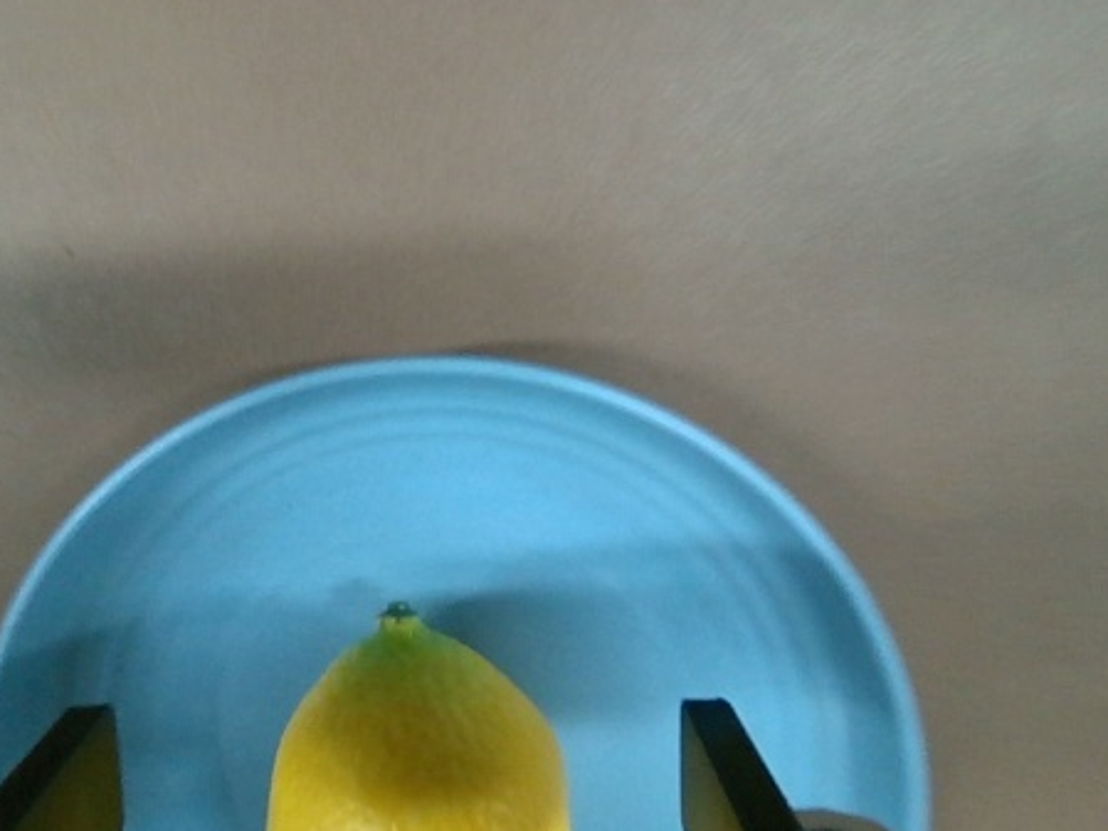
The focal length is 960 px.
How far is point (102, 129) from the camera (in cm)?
20.3
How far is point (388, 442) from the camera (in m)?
0.20
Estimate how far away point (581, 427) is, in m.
0.19
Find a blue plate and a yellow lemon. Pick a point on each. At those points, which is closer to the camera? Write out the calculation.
Blue plate: at (460, 487), depth ≈ 20.2 cm
Yellow lemon: at (423, 792), depth ≈ 15.9 cm
Depths: 15.9 < 20.2
Answer: yellow lemon
